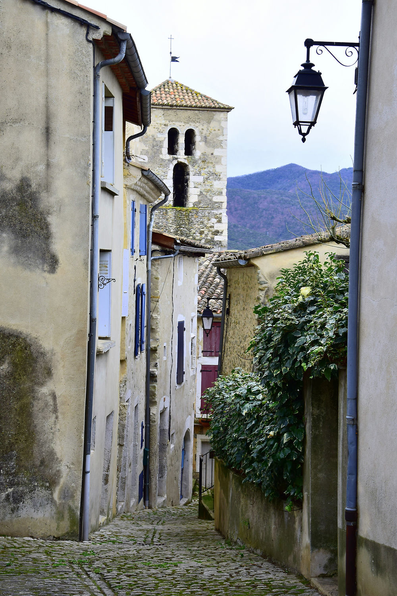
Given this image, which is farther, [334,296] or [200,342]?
[200,342]

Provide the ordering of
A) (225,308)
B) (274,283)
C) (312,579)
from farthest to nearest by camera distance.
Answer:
1. (225,308)
2. (274,283)
3. (312,579)

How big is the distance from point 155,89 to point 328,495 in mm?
50561

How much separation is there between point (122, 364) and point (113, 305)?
3.57m

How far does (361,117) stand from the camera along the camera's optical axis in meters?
9.82

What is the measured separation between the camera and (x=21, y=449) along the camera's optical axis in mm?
14568

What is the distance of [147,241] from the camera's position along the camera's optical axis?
2851 centimetres

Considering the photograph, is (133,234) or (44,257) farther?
(133,234)

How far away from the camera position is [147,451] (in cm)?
2996

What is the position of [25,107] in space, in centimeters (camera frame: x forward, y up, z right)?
(1489, 218, -198)

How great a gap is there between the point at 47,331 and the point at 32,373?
1.69 feet

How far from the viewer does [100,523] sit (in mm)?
18624

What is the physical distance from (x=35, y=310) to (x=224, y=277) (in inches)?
551

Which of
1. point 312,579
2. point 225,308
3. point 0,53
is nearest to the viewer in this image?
point 312,579

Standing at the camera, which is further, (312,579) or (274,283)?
(274,283)

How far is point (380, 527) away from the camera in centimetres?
846

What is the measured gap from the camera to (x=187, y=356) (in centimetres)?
4080

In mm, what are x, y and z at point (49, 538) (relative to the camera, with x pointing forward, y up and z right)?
(14482, -2670, -1660)

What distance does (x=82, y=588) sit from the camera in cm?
1031

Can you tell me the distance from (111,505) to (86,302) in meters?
7.01

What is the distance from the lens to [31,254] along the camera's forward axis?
1493cm

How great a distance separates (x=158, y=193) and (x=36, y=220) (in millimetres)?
13452

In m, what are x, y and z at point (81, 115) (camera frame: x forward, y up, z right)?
(15.07, 2.10, -1.35)
